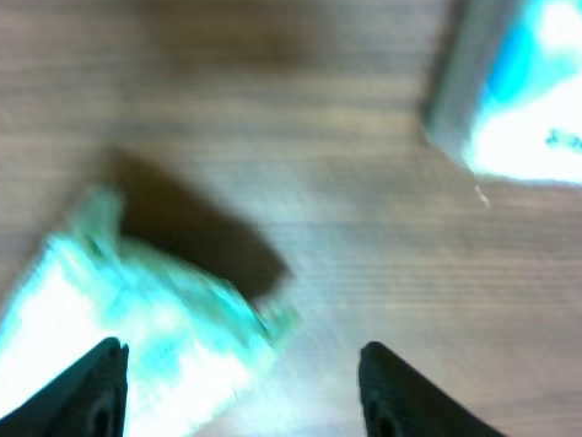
Query: Robot, how far forward along the approach axis is the green packet at (210,345) from your fingertips? I need it in cm.
Result: approximately 1.8 centimeters
Query: Relative to the gripper, how far over to the left or right is the green packet at (210,345)? I need it in cm.
Result: 1.3 centimeters to the left
